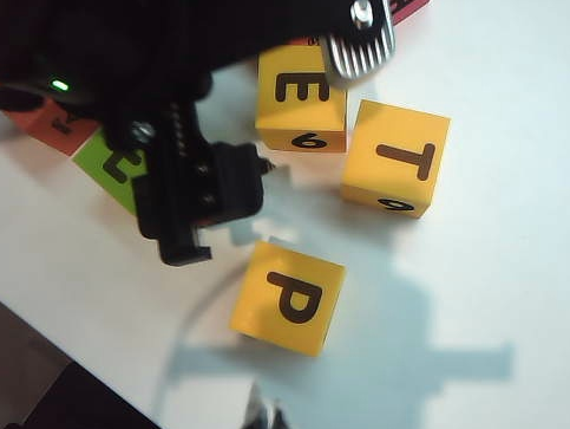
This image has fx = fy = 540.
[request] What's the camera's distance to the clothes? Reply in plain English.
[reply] I can't find the clothes in this picture.
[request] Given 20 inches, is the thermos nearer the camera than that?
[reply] This photo doesn't show any thermos.
